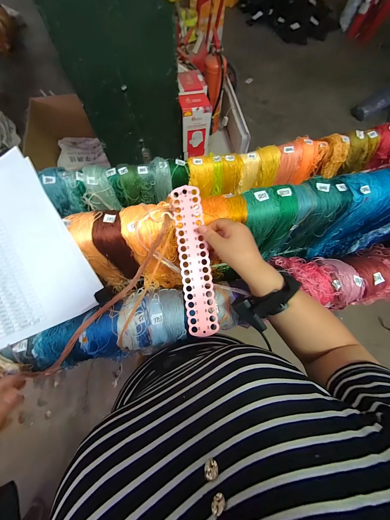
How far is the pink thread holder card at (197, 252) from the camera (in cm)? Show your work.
Endpoints: (184, 185), (205, 337)
Real size ≈ 30.1 cm
Apparent size = sqrt((205 - 184)^2 + (337 - 185)^2) = 153 px
Focal length ≈ 190 px
Distance from the camera = focal length * real size / apparent size = 190 * 30.1 / 153 = 37.4 cm
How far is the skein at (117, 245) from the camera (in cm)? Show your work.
Endpoints: (102, 212), (128, 279)
Real size ≈ 16.1 cm
Apparent size = sqrt((128 - 102)^2 + (279 - 212)^2) = 72 px
Distance from the camera = focal length * real size / apparent size = 190 * 16.1 / 72 = 42.5 cm
